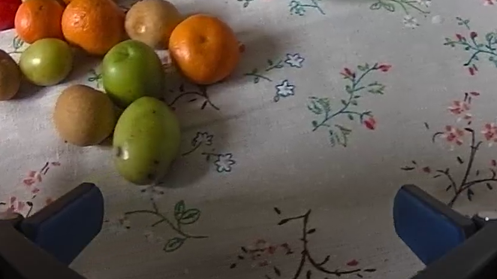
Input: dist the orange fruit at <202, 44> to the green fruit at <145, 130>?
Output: 0.05 m.
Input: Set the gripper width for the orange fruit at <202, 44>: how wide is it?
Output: 0.03 m.
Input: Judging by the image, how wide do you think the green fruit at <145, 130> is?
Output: 0.03 m.
